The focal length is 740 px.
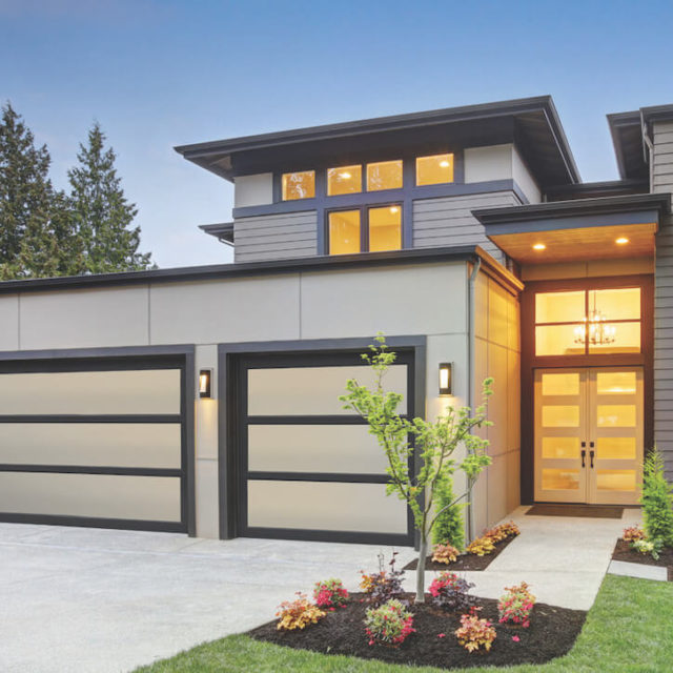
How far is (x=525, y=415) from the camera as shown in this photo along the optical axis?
12.0 m

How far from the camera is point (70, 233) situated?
3194 centimetres

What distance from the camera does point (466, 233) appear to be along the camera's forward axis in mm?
12375

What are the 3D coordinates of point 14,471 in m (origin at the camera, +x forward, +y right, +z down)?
(10.93, -4.77, 2.00)

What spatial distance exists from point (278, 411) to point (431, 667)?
5.16 metres

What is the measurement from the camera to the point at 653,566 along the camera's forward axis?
7.40 metres

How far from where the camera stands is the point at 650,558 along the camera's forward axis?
7.67 m

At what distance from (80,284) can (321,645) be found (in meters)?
6.88

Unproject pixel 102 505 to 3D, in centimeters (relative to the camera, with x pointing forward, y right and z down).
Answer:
(1034, -328, 236)

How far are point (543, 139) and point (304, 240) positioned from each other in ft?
14.9

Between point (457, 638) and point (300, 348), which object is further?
point (300, 348)

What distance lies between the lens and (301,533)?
9289 mm

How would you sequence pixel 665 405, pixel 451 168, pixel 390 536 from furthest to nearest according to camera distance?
pixel 451 168 → pixel 665 405 → pixel 390 536

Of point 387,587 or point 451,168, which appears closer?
point 387,587

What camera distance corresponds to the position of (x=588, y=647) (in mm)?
5039

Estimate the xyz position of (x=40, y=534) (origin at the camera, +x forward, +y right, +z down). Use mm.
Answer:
(9906, -3968, 2657)

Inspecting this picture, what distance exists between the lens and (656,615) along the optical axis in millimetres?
5734

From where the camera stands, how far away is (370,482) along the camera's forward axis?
904cm

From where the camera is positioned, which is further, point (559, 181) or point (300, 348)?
point (559, 181)

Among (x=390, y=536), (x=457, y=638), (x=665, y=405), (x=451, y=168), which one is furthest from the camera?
(x=451, y=168)

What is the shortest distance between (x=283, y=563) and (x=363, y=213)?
274 inches

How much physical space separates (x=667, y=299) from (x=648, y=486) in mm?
3286

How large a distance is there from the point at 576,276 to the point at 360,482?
17.6ft
